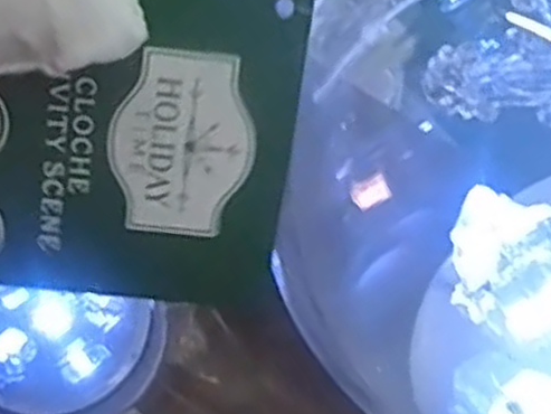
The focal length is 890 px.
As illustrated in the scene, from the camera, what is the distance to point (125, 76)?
0.156m

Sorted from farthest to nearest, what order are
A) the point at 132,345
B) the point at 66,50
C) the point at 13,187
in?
the point at 132,345, the point at 13,187, the point at 66,50

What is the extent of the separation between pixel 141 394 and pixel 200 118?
1.636 ft

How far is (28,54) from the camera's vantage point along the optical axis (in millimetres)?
142

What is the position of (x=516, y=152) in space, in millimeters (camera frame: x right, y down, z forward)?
(79, -18, 295)

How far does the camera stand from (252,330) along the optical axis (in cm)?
63.7

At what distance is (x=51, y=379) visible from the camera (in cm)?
61.2

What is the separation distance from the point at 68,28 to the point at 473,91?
12.8 cm

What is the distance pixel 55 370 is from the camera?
2.010 ft

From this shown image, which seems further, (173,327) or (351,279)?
(173,327)

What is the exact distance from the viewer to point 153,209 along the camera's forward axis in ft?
0.547

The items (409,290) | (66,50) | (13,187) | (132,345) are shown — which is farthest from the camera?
(132,345)

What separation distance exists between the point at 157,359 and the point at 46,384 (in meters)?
0.077

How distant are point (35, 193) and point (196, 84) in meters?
0.036

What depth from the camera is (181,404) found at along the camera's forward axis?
0.637 m

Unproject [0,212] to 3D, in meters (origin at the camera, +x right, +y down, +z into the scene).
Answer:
(-0.051, 0.001, 0.164)

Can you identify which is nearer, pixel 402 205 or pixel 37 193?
pixel 37 193

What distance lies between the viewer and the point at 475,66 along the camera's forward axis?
0.230m

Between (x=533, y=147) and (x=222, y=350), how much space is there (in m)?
0.387

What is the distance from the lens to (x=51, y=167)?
161 millimetres

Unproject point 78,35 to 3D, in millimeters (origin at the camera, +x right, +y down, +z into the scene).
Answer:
(-31, -27, 139)

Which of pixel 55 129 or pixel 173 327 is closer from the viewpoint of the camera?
pixel 55 129
